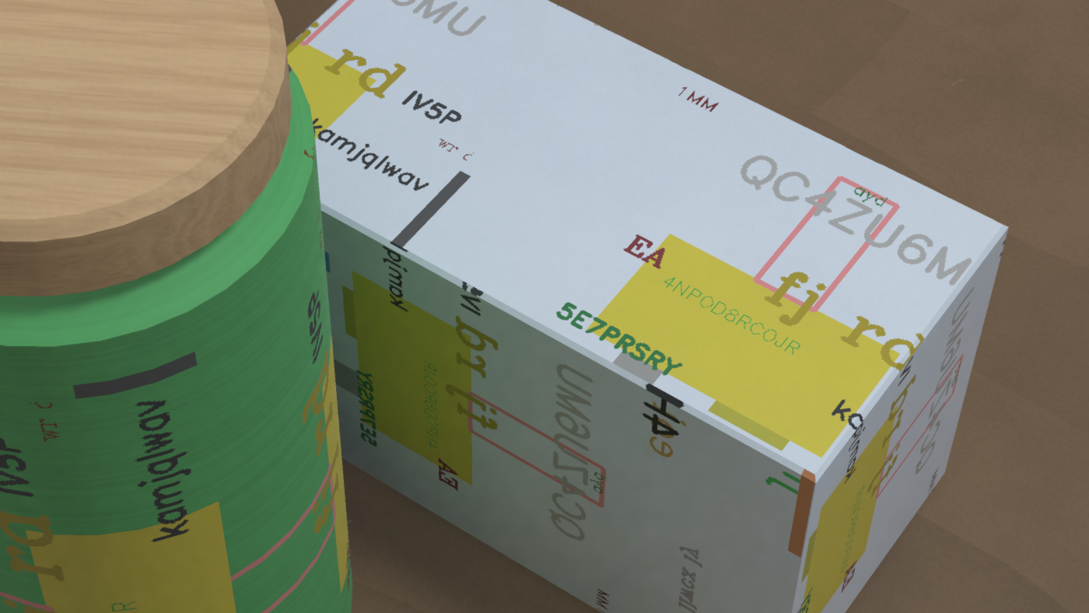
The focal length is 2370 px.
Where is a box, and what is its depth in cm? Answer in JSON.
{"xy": [630, 309], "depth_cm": 38.5}
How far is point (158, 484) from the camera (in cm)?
34.2
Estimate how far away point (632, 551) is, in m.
0.41
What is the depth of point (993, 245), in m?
0.40
